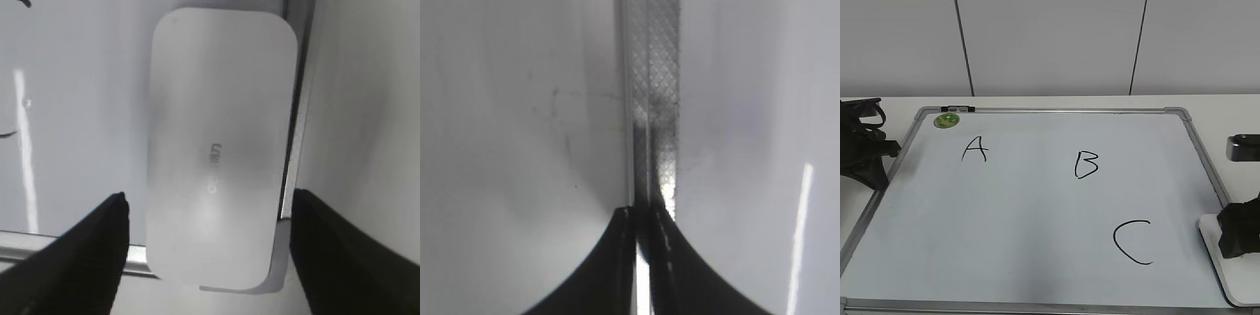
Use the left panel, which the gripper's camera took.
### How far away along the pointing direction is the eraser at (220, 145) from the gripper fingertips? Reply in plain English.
The remaining forward travel before the fingers are even with the eraser at (220, 145) is 35 mm.

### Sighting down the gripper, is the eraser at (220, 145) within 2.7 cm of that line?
Yes.

